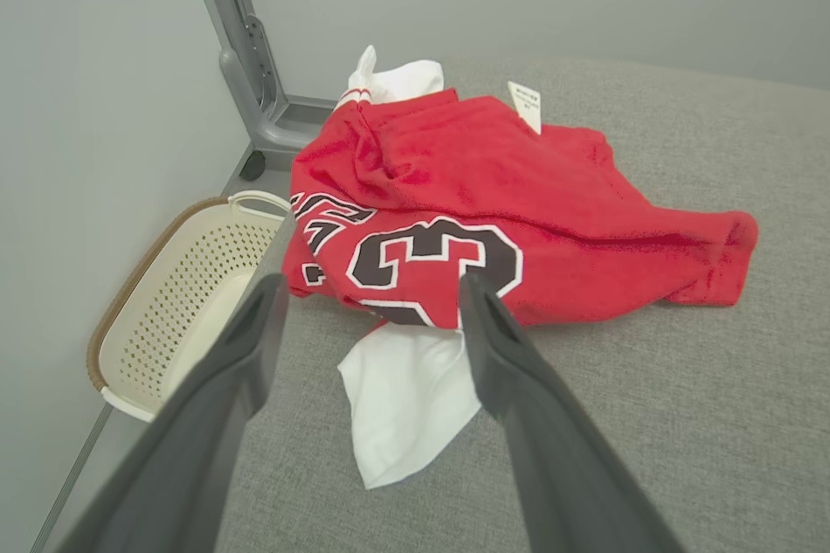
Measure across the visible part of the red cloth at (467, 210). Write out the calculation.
True span ≈ 25.4 cm
Opposite edges: (292, 190), (754, 244)
Apparent span = √((754 - 292)² + (244 - 190)²) = 465 px
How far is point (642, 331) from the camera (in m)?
0.218
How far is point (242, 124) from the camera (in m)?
0.756
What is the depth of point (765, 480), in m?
0.176
